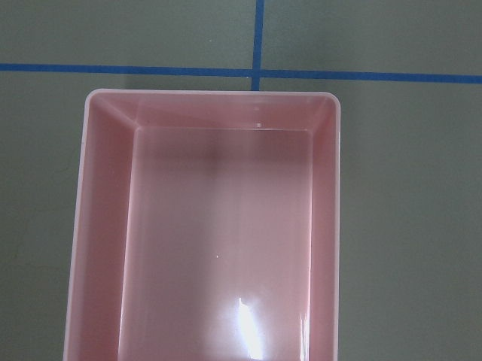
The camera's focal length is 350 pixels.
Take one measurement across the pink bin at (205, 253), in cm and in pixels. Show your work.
Real size ≈ 24.6 cm
Edge pixels: (75, 225), (338, 228)
Apparent size = √((338 − 75)² + (228 − 225)²) = 263 px
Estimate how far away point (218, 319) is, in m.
0.408
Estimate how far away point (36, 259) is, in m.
0.432
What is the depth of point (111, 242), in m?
0.392
